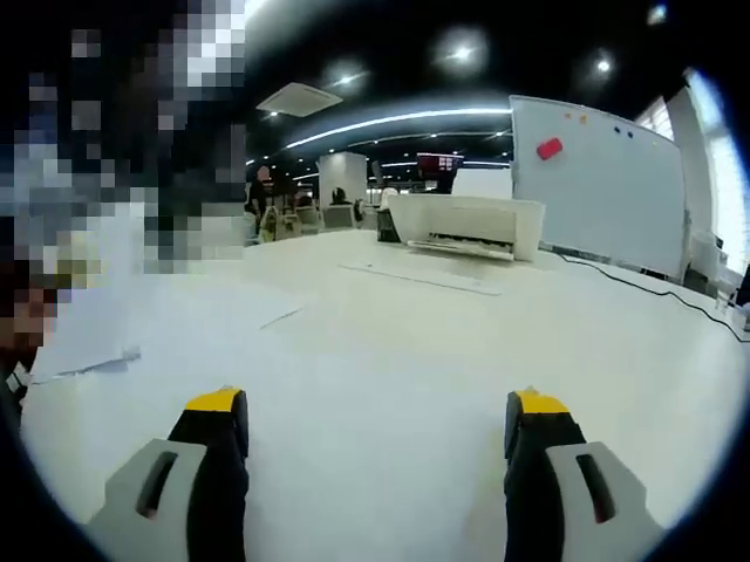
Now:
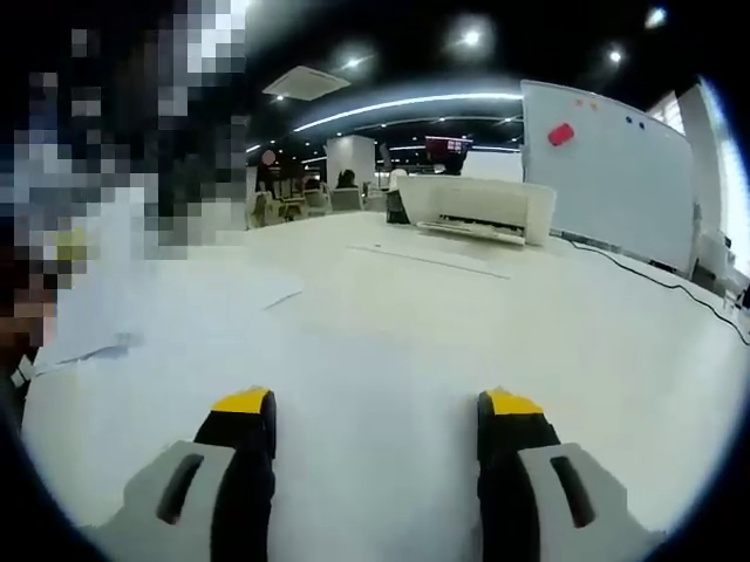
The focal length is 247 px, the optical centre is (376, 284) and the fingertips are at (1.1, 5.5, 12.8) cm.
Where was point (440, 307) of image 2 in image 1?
[430, 325]
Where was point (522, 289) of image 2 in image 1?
[510, 305]
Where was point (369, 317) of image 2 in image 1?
[363, 336]
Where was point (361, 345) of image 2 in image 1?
[357, 362]
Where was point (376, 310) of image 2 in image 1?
[370, 329]
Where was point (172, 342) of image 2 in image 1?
[174, 357]
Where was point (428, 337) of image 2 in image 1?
[420, 354]
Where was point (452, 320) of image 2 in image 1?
[443, 337]
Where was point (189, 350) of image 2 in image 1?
[191, 365]
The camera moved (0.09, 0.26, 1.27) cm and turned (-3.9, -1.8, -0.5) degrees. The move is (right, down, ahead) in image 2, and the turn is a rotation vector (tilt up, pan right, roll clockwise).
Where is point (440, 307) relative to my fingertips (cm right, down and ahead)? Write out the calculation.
In image 1: (430, 325)
Lens distortion: small
With the camera's turn undone = (430, 325) rotated by (3.9, 1.8, 0.5) degrees = (437, 309)
Parallax in x = 437 − 440 = -3 px, too small to triangulate
Depth by eye ≈ 22.3 cm
Right of the camera ≈ 5.9 cm
Down from the camera ≈ 2.2 cm
Offset = (right, down, depth) − fingertips = (5.9, 2.2, 22.3) − (1.1, 5.5, 12.8) = (4.8, -3.3, 9.5) cm
If I closed now, would that point be between the fingertips? no
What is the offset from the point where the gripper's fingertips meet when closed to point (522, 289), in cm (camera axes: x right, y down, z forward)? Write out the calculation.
In image 1: (510, 305)
Lens distortion: too large to triangulate
Depth by eye ≈ 26.0 cm
Right of the camera ≈ 17.5 cm
Down from the camera ≈ 0.7 cm
Offset = (right, down, depth) − fingertips = (17.5, 0.7, 26.0) − (1.1, 5.5, 12.8) = (16.4, -4.8, 13.2) cm
If I closed now, would that point be between the fingertips? no
